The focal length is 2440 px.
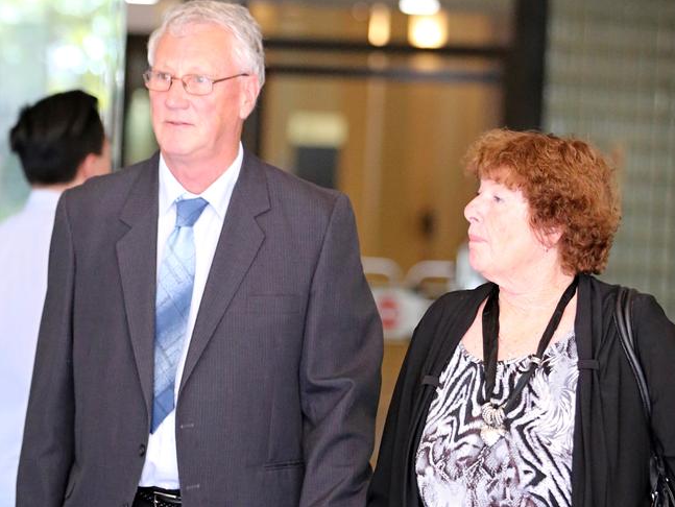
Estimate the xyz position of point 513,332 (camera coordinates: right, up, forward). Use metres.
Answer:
(0.45, -0.20, 6.29)

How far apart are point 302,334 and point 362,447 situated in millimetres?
340

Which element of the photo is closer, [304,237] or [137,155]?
[304,237]

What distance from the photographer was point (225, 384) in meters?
6.05

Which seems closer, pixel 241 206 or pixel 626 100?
pixel 241 206

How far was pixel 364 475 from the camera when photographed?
6352 millimetres

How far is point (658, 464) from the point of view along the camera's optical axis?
5.94m

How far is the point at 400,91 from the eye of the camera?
26890mm

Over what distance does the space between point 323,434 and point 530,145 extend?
0.94 meters

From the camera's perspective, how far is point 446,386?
627 cm

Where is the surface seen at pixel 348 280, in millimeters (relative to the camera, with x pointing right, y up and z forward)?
(30, -70, 6402)

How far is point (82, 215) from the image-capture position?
6442 millimetres

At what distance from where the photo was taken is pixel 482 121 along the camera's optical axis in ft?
51.1

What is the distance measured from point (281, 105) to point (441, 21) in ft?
31.4

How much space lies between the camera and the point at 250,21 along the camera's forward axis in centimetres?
653

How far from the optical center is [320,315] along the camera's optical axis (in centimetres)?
622

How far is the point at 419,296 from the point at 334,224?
1306 centimetres

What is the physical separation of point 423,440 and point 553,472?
0.49 m

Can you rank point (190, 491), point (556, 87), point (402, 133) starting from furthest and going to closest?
point (402, 133)
point (556, 87)
point (190, 491)

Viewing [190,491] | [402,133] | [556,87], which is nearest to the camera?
[190,491]

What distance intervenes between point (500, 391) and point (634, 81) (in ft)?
27.1

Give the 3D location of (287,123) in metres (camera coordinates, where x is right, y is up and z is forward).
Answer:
(-0.51, 1.31, 24.64)

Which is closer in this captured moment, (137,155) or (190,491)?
(190,491)
